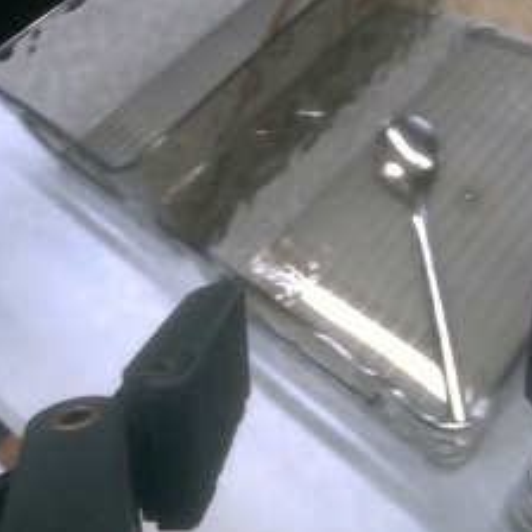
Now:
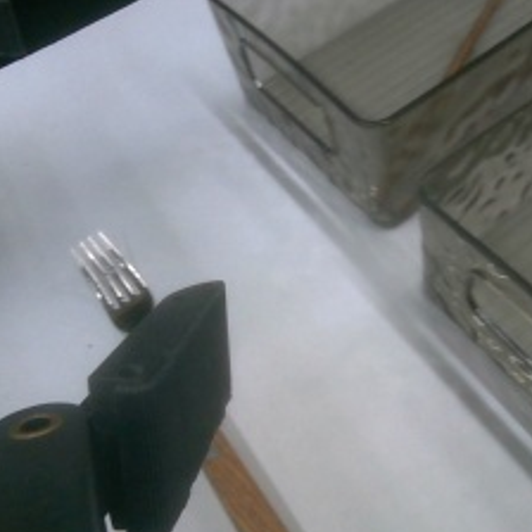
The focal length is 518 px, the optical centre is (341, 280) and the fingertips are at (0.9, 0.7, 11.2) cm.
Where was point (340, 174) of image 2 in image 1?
[139, 216]
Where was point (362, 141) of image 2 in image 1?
[131, 184]
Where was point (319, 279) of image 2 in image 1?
[135, 313]
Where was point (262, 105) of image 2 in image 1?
[68, 168]
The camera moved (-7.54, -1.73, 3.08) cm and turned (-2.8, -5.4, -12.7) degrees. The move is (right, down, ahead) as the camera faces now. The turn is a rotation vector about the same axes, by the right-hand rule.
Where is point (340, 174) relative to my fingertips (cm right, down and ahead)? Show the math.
Same point in image 1: (139, 216)
Lens distortion: small
With the camera's turn undone = (139, 216) rotated by (2.8, 5.4, 12.7) degrees = (213, 156)
Shift in x = 213 - 340 = -127 px
Pixels from centre = 213 - 341 = -128 px
Depth = (focal length * move right - pixels from centre * move ahead) / shift = (518 * (-7.54) - (-128) * 3.08) / (-127) = (-3905.72 - (-394.24)) / (-127) = -3511.48 / (-127) = 27.6 cm
Right of the camera = (x - centre x) * depth / focal length = (340 - 341) * 27.6 / 518 = -0.1 cm
Down from the camera = (y - centre y) * depth / focal length = (174 - 280) * 27.6 / 518 = -5.6 cm
From the fingertips = (right, down, depth) - fingertips = (-0.1, -5.6, 27.6) - (0.9, 0.7, 11.2) = (-1.0, -6.3, 16.4) cm
Between the fingers? no
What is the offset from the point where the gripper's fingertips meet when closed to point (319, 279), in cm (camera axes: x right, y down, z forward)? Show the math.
Same point in image 1: (135, 313)
Lens distortion: small
With the camera's turn undone = (135, 313) rotated by (2.8, 5.4, 12.7) degrees = (190, 248)
Shift in x = 190 - 319 = -129 px
Pixels from centre = 190 - 341 = -151 px
Depth = (focal length * move right - pixels from centre * move ahead) / shift = (518 * (-7.54) - (-151) * 3.08) / (-129) = (-3905.72 - (-465.08)) / (-129) = -3440.64 / (-129) = 26.7 cm
Right of the camera = (x - centre x) * depth / focal length = (319 - 341) * 26.7 / 518 = -1.1 cm
Down from the camera = (y - centre y) * depth / focal length = (279 - 280) * 26.7 / 518 = -0.1 cm
From the fingertips = (right, down, depth) - fingertips = (-1.1, -0.1, 26.7) - (0.9, 0.7, 11.2) = (-2.0, -0.8, 15.5) cm
Between the fingers? no
